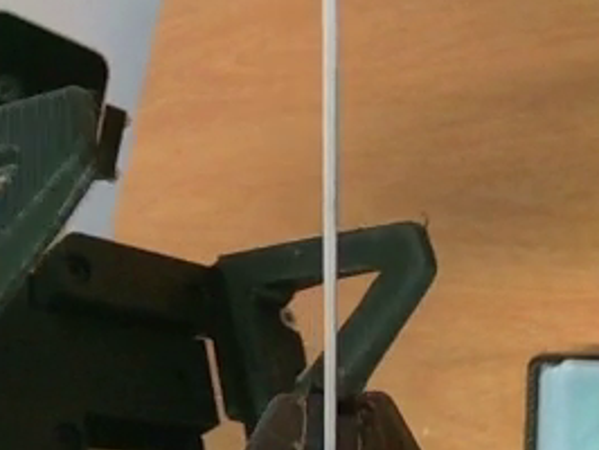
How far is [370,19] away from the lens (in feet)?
1.645

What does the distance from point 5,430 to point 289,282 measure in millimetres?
81

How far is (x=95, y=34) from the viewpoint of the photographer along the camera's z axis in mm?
775

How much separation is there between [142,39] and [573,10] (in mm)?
499

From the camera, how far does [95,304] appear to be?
8.70 inches

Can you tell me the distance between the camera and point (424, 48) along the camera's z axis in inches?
18.11

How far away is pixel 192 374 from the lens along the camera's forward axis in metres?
0.240

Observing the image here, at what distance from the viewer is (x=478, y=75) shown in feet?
1.391

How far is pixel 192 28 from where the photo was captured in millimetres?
680

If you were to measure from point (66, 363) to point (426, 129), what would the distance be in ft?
0.902

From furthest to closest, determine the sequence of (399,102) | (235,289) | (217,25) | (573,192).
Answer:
(217,25) → (399,102) → (573,192) → (235,289)

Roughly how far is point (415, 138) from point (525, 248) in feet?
0.316

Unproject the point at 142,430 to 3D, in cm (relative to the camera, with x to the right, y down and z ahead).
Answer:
(-3.9, 5.0, 22.7)

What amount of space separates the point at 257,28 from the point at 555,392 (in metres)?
0.349

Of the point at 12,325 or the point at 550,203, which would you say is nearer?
the point at 12,325

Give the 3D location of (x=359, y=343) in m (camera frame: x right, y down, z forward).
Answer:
(0.014, 0.027, 0.213)

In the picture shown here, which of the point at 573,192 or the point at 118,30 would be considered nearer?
the point at 573,192

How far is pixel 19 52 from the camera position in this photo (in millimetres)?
242

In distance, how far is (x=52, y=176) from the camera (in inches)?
5.70

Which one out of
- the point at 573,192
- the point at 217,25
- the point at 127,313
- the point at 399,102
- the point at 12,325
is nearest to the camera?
the point at 12,325

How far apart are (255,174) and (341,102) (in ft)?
0.279

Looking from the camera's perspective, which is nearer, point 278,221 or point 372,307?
point 372,307

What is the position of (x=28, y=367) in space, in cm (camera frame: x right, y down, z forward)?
(-6.0, 3.1, 20.2)
